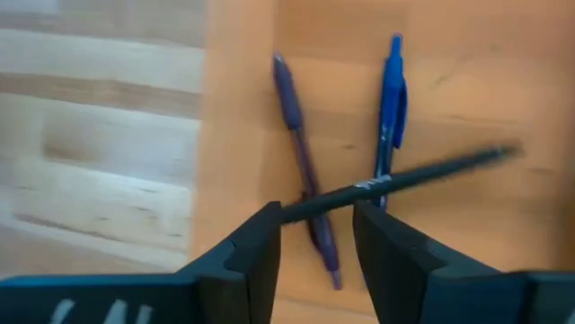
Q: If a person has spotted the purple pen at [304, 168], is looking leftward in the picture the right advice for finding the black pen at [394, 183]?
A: no
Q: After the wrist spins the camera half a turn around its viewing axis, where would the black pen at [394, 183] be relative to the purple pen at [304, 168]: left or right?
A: left
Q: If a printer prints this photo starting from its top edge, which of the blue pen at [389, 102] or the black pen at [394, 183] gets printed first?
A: the blue pen
